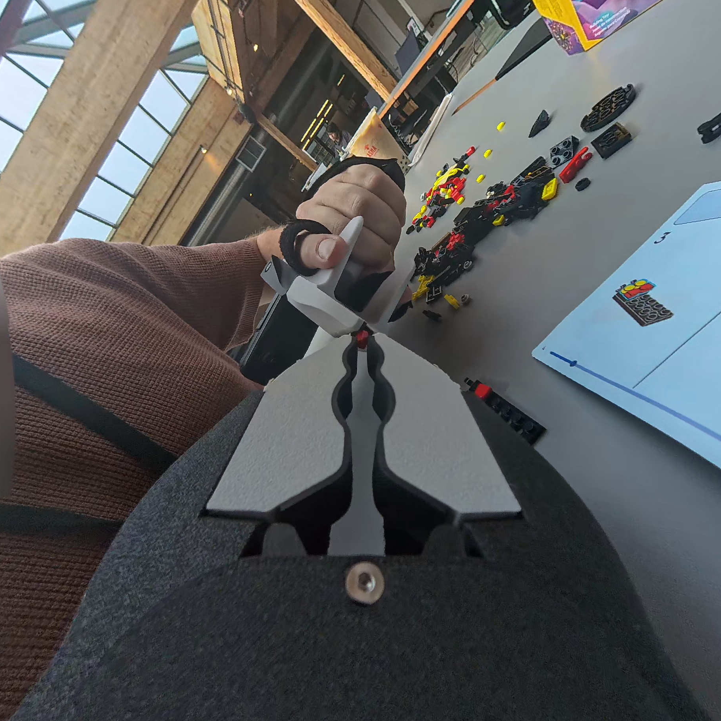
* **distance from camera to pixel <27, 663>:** 156 mm
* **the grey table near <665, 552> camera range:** 92 mm
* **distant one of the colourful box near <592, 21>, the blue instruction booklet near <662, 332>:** The colourful box
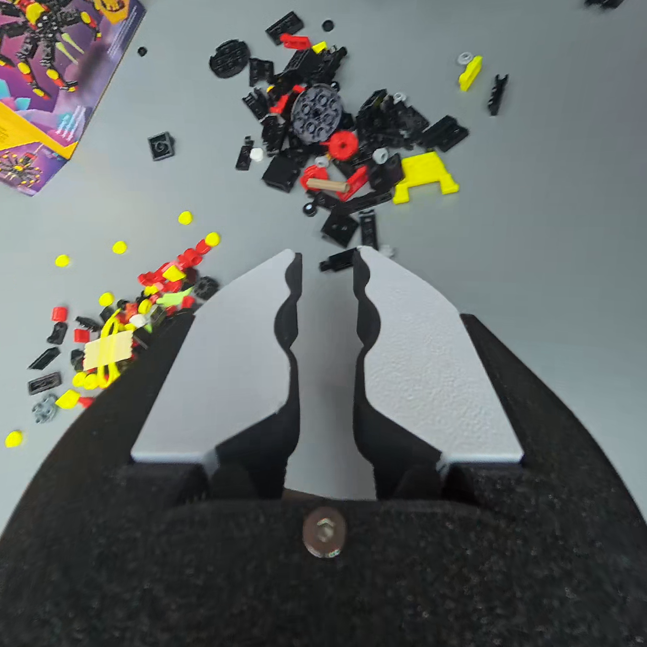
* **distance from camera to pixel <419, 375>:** 79 mm
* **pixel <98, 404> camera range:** 74 mm
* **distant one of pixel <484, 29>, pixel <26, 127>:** Pixel <26, 127>
